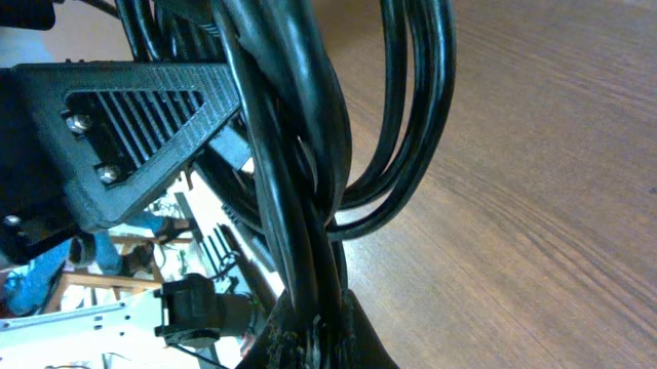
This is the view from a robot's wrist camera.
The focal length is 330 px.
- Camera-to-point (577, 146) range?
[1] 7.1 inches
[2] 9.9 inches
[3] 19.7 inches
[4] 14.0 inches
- 4
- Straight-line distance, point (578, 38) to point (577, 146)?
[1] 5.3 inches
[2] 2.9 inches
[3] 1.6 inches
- 1
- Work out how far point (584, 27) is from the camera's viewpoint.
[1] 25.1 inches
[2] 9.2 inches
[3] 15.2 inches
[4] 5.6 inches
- 3
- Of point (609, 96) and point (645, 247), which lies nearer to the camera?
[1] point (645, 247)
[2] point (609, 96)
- 1
